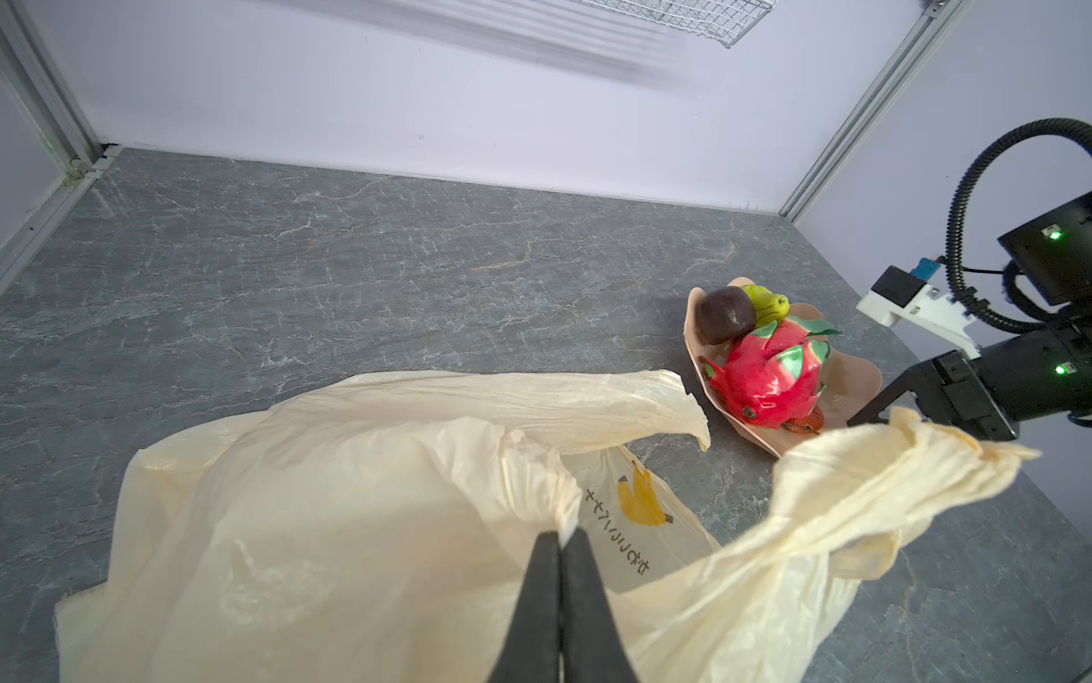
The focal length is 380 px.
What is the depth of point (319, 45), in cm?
47.3
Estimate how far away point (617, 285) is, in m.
0.54
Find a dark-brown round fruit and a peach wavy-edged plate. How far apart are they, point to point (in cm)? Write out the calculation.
Dark-brown round fruit: at (726, 311), depth: about 42.2 cm
Peach wavy-edged plate: at (851, 375), depth: about 45.7 cm
Offset in the image plane: about 17.9 cm
Depth offset = 45.7 - 42.2 = 3.5 cm
Distance = sqrt(offset in the image plane^2 + depth offset^2) = sqrt(17.9^2 + 3.5^2) = 18.2 cm
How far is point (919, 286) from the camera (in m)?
0.33
